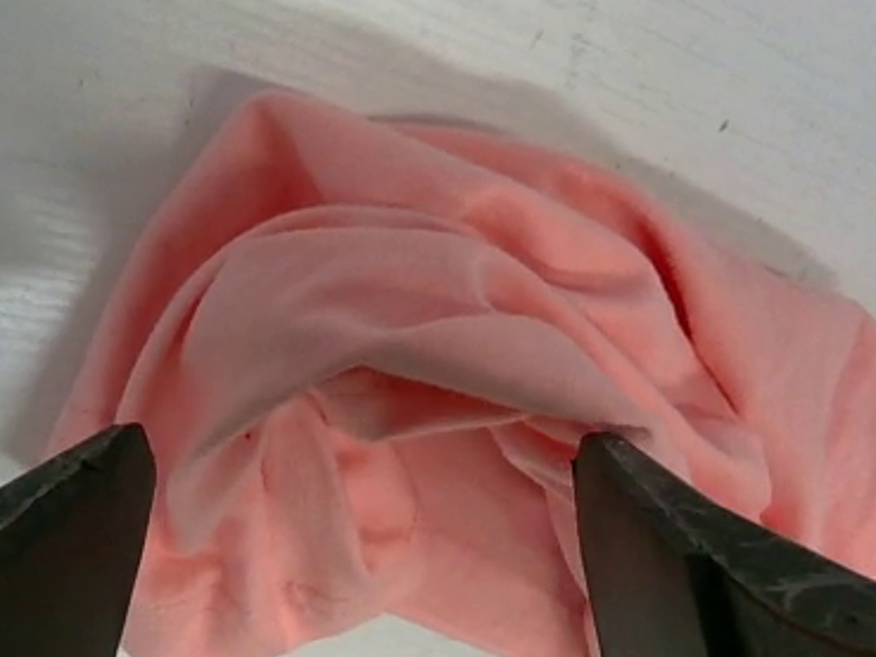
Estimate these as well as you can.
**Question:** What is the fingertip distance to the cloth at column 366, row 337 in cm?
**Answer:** 1.9 centimetres

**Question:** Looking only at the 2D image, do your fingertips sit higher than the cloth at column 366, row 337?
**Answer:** no

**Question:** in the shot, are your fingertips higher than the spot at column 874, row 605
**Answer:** yes

